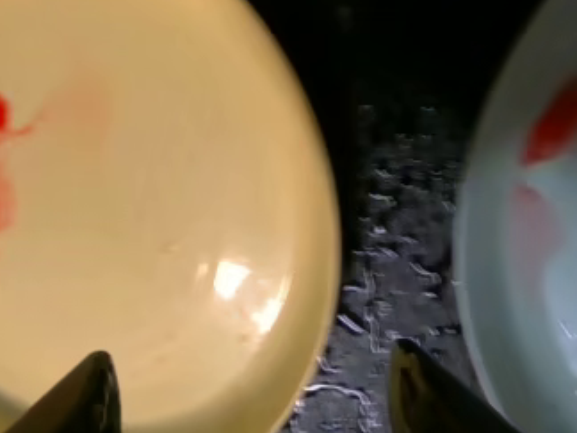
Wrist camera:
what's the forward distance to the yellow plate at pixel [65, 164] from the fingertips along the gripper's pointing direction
~3.5 inches.
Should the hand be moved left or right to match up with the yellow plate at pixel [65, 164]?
Left.
